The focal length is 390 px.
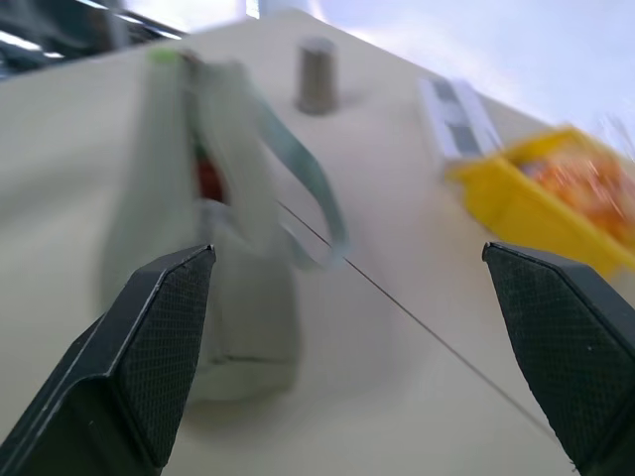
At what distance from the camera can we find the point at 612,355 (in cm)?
6.0

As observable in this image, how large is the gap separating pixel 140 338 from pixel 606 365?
0.074 meters

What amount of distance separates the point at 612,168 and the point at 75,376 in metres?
0.471

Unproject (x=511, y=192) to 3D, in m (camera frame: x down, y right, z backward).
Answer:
(-0.044, 0.195, -0.380)

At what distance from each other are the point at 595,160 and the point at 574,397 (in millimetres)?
419

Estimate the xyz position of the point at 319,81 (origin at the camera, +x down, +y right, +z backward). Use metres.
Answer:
(-0.217, 0.011, -0.540)

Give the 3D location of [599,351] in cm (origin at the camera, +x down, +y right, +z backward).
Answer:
(1.8, 4.7, -6.3)

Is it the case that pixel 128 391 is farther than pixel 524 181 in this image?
No

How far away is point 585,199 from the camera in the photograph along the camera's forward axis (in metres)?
0.354

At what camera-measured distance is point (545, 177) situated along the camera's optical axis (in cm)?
39.4

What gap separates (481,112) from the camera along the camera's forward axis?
55.2 cm

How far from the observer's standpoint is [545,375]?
3.01 inches

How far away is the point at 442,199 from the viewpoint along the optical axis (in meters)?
0.463

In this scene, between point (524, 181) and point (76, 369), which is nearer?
point (76, 369)

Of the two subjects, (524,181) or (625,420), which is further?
(524,181)

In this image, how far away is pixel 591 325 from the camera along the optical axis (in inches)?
2.53

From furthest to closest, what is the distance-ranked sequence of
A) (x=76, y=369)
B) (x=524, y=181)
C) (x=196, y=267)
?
(x=524, y=181)
(x=196, y=267)
(x=76, y=369)

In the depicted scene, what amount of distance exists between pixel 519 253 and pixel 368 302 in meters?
0.275

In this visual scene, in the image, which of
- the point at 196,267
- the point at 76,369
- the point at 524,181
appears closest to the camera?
the point at 76,369

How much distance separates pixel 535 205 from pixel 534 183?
2.1cm

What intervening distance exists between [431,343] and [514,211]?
0.162m

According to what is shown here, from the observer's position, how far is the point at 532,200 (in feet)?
1.184

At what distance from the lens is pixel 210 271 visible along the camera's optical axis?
10.0cm
